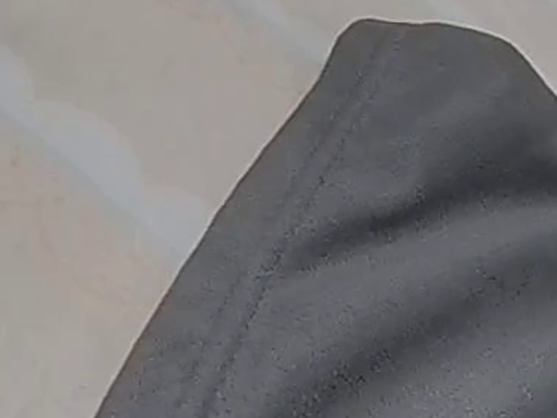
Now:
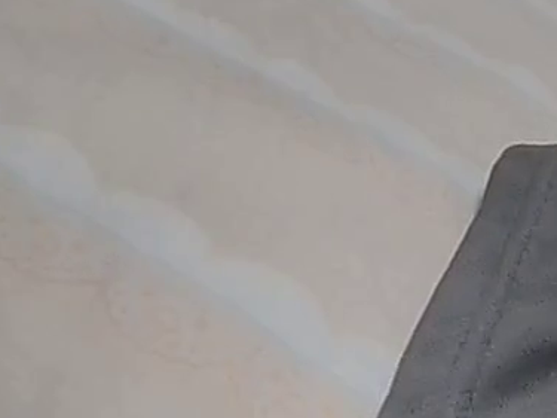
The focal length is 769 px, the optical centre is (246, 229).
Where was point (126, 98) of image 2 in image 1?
out of view
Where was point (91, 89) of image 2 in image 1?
out of view
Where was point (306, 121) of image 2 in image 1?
out of view
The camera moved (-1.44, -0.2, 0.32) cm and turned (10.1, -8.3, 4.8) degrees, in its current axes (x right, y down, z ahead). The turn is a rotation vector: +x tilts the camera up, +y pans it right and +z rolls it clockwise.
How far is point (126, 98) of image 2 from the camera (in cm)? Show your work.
Same point in image 1: out of view, so can't triangulate
Estimated depth ≈ 18.7 cm
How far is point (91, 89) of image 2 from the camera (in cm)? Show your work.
Same point in image 1: out of view, so can't triangulate
Estimated depth ≈ 18.6 cm
